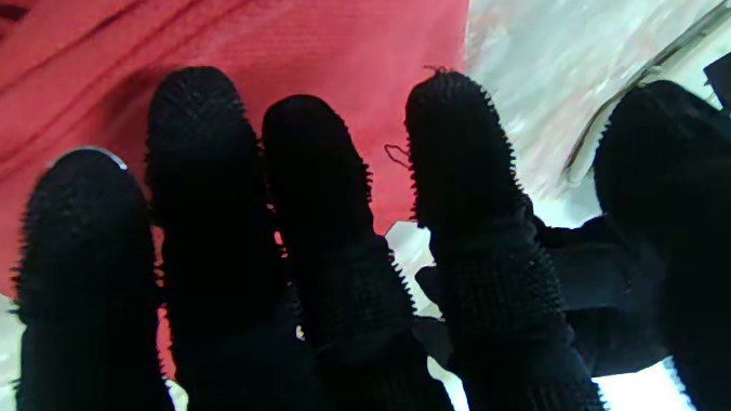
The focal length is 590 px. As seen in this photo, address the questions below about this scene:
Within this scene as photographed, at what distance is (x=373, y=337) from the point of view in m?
0.099

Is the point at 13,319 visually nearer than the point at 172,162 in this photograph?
No

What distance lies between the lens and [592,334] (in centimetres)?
26.4

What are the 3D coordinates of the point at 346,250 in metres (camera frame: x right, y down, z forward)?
(-0.003, 0.008, 0.103)

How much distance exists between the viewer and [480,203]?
10.5 centimetres

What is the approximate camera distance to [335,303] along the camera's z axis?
10.0 centimetres

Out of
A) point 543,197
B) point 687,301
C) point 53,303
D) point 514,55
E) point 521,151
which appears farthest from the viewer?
point 543,197

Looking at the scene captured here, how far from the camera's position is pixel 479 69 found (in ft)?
1.023

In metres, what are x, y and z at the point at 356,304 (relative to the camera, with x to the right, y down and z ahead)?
(-0.001, 0.017, 0.100)

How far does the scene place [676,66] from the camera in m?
0.553

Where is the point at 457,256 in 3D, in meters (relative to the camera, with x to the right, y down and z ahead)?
(0.017, 0.009, 0.105)

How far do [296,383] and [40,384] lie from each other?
3.9cm

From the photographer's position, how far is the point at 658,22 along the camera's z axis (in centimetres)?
49.0

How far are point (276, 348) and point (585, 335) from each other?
20.8 cm

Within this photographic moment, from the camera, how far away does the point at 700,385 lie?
67 mm

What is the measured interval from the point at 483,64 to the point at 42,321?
262 mm

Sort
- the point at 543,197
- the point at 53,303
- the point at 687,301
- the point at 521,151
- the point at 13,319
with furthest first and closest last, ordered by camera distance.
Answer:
1. the point at 543,197
2. the point at 521,151
3. the point at 13,319
4. the point at 53,303
5. the point at 687,301

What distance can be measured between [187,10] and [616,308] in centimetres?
21.1

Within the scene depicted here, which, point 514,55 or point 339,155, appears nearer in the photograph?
point 339,155

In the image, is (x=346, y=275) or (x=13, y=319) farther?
(x=13, y=319)

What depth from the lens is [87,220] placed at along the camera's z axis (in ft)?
0.311

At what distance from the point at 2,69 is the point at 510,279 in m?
0.108
